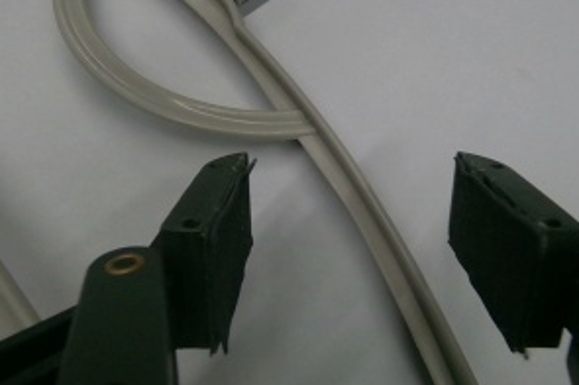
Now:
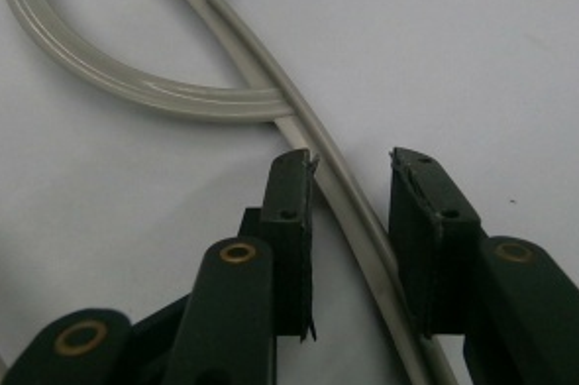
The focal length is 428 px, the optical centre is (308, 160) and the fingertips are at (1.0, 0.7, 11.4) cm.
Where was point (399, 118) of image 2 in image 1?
[407, 139]
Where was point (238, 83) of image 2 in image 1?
[263, 105]
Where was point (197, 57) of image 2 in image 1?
[224, 83]
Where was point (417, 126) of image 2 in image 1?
[423, 146]
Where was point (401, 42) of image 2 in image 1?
[406, 72]
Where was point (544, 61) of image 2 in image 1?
[533, 91]
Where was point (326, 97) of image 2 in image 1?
[342, 119]
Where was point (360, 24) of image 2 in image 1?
[370, 57]
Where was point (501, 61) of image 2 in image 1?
[495, 90]
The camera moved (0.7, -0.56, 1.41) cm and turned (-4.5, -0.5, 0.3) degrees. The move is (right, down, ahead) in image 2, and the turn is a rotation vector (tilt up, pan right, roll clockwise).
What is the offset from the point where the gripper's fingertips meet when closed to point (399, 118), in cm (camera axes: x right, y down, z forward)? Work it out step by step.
In image 1: (407, 139)
Lens distortion: small
With the camera's turn undone = (407, 139) rotated by (4.5, 0.5, -0.3) degrees = (411, 104)
Shift in y = 104 - 118 = -14 px
Pixels from centre = 104 - 160 = -56 px
Depth = (focal length * move down - pixels from centre * move ahead) / shift = (428 * (-0.56) - (-56) * 1.41) / (-14) = (-239.68 - (-78.96)) / (-14) = -160.72 / (-14) = 11.5 cm
Right of the camera = (x - centre x) * depth / focal length = (399 - 308) * 11.5 / 428 = 2.4 cm
Down from the camera = (y - centre y) * depth / focal length = (118 - 160) * 11.5 / 428 = -1.1 cm
Offset = (right, down, depth) - fingertips = (2.4, -1.1, 11.5) - (1.0, 0.7, 11.4) = (1.4, -1.8, 0.1) cm
Between the fingers? maybe
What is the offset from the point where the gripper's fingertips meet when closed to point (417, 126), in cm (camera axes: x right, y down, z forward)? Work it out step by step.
In image 1: (423, 146)
Lens distortion: small
With the camera's turn undone = (423, 146) rotated by (4.5, 0.5, -0.3) degrees = (428, 111)
Shift in y = 111 - 126 = -15 px
Pixels from centre = 111 - 160 = -49 px
Depth = (focal length * move down - pixels from centre * move ahead) / shift = (428 * (-0.56) - (-49) * 1.41) / (-15) = (-239.68 - (-69.09)) / (-15) = -170.59 / (-15) = 11.4 cm
Right of the camera = (x - centre x) * depth / focal length = (417 - 308) * 11.4 / 428 = 2.9 cm
Down from the camera = (y - centre y) * depth / focal length = (126 - 160) * 11.4 / 428 = -0.9 cm
Offset = (right, down, depth) - fingertips = (2.9, -0.9, 11.4) - (1.0, 0.7, 11.4) = (1.9, -1.6, 0.0) cm
Between the fingers? maybe
